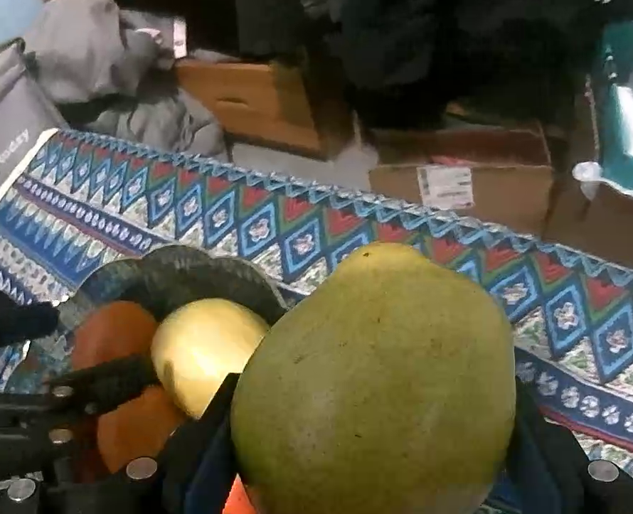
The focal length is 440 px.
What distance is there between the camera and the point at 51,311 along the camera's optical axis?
0.674 ft

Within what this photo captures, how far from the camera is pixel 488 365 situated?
0.300ft

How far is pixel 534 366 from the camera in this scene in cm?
19.0

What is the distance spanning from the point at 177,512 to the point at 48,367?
0.889 feet

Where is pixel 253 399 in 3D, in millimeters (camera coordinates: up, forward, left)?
(-32, 97, 15)

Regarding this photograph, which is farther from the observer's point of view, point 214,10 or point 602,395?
point 214,10

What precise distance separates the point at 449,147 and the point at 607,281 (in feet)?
1.524

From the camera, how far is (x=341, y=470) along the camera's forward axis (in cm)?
8.2

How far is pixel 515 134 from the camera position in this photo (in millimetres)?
601

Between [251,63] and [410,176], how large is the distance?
380 mm

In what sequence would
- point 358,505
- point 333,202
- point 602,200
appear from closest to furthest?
point 358,505 → point 333,202 → point 602,200

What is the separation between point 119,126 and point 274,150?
1.075 ft

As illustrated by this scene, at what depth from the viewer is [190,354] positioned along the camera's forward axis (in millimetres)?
195

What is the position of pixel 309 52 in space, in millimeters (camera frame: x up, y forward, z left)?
(336, 671, 18)

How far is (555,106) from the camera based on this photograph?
56.9cm

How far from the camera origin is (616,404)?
18.0 centimetres

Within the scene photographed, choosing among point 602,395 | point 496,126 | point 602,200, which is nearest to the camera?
point 602,395

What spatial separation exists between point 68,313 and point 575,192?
507 millimetres

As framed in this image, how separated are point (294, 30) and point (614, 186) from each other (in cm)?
41.3

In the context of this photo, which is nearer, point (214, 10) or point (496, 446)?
point (496, 446)

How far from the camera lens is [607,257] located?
0.394 m

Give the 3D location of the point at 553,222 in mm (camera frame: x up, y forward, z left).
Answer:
(51, 548, -328)

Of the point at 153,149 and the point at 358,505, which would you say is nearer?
the point at 358,505
